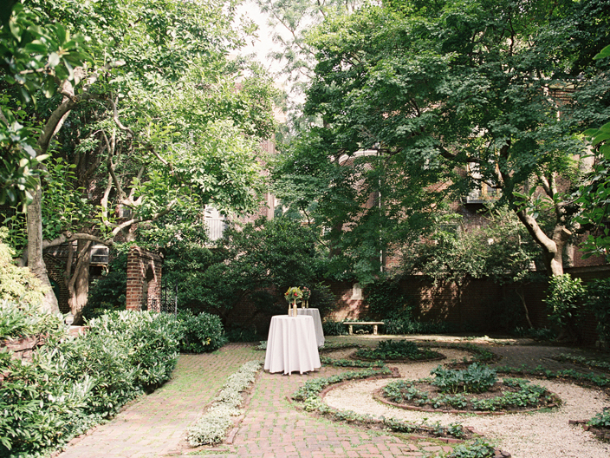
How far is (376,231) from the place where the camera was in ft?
39.1

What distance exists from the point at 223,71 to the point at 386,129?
10561 mm

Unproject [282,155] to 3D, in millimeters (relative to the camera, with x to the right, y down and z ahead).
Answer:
(-713, -2303, 13920)

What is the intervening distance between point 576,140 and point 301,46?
17531mm

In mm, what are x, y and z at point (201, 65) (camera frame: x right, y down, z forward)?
(-3122, -4941, 13480)

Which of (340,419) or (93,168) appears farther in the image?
(93,168)

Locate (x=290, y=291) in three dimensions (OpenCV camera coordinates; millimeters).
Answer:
(-356, 1573, 11225)

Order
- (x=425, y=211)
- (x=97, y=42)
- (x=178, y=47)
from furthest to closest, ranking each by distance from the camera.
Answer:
1. (x=425, y=211)
2. (x=178, y=47)
3. (x=97, y=42)

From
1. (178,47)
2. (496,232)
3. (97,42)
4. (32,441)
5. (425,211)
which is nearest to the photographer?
(32,441)

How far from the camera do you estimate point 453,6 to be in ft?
34.8

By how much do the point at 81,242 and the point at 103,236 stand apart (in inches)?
272

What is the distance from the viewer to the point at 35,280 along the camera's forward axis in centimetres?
821

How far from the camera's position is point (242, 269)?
15.6m

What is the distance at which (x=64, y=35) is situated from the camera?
1873 millimetres

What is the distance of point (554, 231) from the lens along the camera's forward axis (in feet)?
48.6

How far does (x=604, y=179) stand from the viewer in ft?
9.07

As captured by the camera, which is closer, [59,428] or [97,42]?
[59,428]

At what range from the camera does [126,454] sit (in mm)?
4667

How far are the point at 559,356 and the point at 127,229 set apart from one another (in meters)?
11.6

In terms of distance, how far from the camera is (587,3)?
9444 mm

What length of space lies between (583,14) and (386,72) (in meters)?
4.45

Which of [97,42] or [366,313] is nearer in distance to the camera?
[97,42]

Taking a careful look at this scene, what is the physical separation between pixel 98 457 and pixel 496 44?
41.8ft
